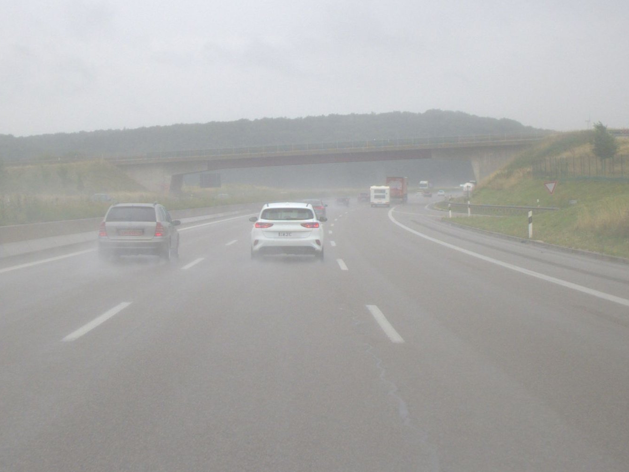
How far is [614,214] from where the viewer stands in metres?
62.1

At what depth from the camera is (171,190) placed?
3601 cm

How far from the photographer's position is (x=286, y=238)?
1473 inches

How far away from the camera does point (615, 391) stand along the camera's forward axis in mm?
12724

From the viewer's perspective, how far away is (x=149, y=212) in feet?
118

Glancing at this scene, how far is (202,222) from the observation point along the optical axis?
35.9 metres

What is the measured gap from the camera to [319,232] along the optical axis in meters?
37.4

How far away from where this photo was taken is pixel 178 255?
36073mm

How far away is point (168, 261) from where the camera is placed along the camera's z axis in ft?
118
